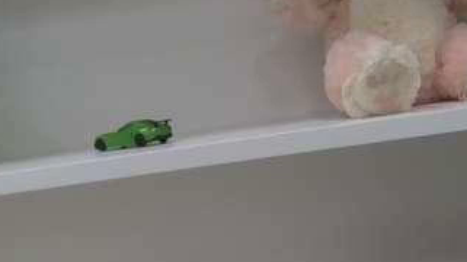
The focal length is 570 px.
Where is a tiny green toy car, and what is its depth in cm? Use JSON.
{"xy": [141, 133], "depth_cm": 53.4}
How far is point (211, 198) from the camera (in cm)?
71.6
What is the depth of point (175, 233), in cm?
72.6
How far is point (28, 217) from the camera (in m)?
0.728
